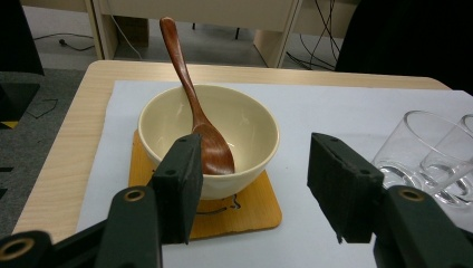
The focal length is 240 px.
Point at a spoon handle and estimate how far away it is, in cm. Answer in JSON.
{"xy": [166, 21], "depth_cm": 24.4}
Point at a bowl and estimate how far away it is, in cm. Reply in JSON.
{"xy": [243, 120], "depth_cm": 25.8}
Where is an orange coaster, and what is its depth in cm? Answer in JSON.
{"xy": [247, 212], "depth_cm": 22.6}
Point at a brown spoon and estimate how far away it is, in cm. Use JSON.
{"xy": [218, 158], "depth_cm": 22.4}
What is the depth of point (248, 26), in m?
1.600
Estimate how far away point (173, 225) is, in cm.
7.4
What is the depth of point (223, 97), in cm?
25.8
